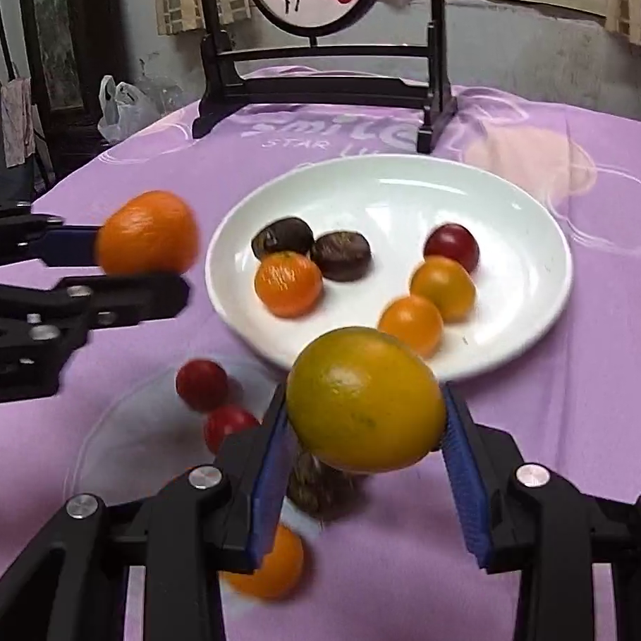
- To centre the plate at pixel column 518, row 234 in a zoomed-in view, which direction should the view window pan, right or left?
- Right
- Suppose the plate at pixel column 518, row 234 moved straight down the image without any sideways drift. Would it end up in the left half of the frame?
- No
